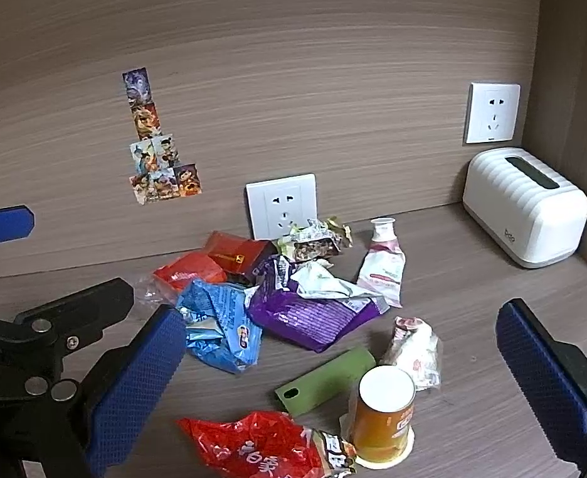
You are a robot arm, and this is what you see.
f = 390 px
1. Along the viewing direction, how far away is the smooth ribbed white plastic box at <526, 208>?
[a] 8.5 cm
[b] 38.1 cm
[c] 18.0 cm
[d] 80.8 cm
b
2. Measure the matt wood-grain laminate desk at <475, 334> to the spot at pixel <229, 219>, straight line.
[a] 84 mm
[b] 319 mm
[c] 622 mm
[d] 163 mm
b
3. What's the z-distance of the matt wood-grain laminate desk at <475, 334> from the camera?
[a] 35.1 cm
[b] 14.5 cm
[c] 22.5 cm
a
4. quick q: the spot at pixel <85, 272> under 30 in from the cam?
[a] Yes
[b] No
a
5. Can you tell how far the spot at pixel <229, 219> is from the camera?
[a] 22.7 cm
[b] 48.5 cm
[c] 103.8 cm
b
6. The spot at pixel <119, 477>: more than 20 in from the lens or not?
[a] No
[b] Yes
a
